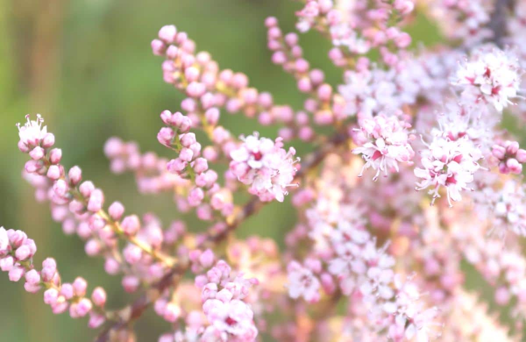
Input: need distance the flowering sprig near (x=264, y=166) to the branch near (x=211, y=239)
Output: 21 mm
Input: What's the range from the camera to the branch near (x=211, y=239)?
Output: 104 mm
